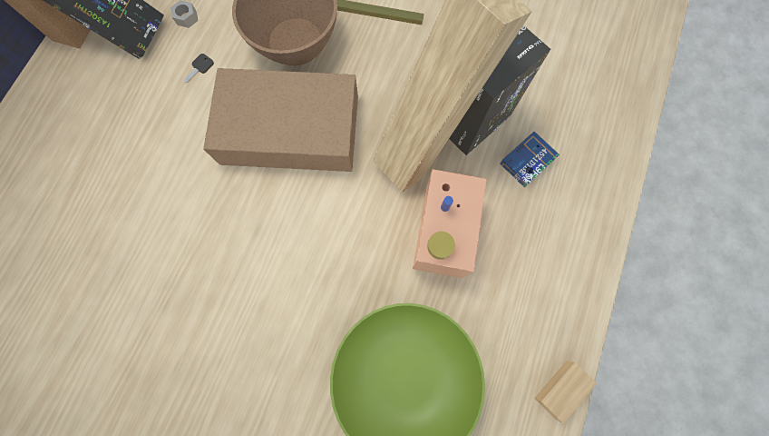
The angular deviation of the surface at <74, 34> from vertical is 0 degrees.
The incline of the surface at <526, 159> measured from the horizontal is 0 degrees.
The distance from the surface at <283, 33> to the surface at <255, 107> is 6 inches.
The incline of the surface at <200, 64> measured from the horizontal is 0 degrees.
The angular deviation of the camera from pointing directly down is 14 degrees.
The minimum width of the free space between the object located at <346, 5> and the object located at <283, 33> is 1 inch.
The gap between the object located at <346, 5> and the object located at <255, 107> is 5 inches.
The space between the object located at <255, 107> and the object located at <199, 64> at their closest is 2 inches.
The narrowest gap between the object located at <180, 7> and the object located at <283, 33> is 4 inches.
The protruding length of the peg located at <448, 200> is 1 inch.
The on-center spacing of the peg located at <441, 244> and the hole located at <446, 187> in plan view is 3 inches.
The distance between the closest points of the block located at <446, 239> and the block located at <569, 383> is 6 inches.
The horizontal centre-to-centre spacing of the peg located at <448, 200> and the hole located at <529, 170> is 6 inches.
